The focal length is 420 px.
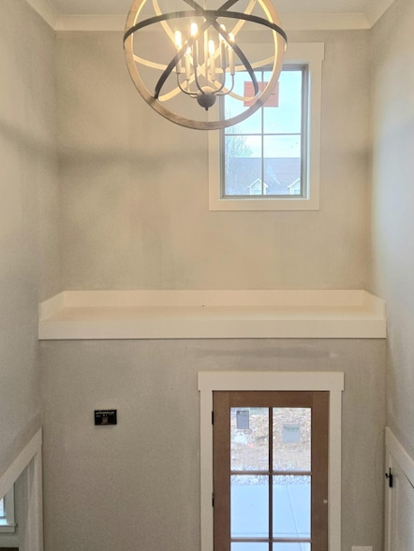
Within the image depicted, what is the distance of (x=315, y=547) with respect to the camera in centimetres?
287

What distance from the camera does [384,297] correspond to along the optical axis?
272 centimetres

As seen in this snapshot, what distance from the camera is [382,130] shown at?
8.79ft

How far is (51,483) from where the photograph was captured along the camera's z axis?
2895 mm

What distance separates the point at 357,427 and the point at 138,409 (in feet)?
4.68

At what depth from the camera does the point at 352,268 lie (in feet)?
10.1

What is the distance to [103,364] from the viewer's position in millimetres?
2811

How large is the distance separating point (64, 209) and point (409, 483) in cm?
280

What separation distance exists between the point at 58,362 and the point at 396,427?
2.15 metres

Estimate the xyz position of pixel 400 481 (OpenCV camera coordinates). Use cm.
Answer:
(115, 122, 255)

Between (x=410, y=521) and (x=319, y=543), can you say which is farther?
(x=319, y=543)

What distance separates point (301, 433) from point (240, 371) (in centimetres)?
59

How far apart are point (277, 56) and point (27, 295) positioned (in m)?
2.04

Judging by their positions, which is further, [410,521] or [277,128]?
[277,128]

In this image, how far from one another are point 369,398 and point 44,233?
7.81ft

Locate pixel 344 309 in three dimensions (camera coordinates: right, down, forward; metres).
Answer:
(0.97, 0.23, 2.97)

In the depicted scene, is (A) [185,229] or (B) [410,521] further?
(A) [185,229]

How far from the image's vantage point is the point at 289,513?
114 inches

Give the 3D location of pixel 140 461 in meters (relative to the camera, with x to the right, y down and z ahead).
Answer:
(-0.43, 1.21, 2.87)

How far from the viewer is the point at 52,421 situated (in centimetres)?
286

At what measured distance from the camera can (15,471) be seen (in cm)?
244
